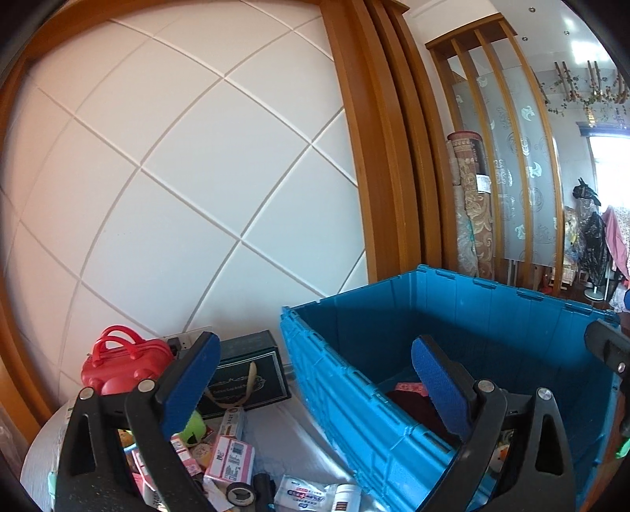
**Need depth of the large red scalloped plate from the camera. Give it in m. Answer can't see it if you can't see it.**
can't see it

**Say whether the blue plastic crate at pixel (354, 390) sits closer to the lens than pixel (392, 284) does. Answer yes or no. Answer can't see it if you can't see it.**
Yes.

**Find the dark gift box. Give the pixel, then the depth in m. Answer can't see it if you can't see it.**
(244, 374), 0.540 m

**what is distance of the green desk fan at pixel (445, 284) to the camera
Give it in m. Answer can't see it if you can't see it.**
can't see it

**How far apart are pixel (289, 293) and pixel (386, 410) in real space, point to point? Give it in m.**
About 0.663 m.

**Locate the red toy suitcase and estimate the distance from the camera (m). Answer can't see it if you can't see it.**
(122, 362), 0.416 m

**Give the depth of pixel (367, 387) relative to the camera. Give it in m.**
About 0.223 m.

